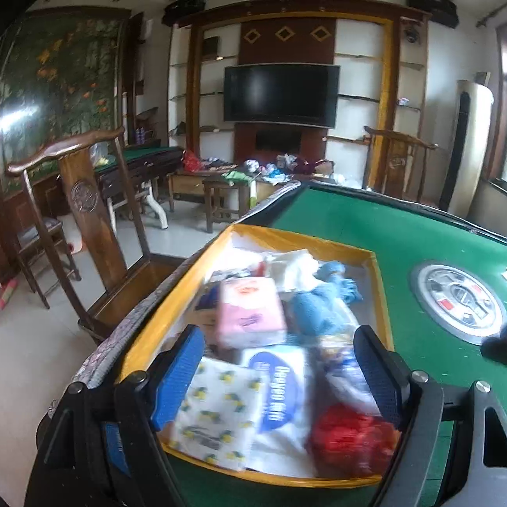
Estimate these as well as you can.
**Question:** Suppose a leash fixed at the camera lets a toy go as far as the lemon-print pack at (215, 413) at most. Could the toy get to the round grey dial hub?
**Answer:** no

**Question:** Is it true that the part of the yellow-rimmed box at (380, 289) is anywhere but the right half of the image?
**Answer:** no

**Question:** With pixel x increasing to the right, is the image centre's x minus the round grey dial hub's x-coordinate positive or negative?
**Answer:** negative

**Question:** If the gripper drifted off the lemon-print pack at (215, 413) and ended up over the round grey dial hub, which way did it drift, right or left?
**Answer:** right

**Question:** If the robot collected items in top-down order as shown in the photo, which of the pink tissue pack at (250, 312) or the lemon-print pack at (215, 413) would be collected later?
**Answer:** the lemon-print pack

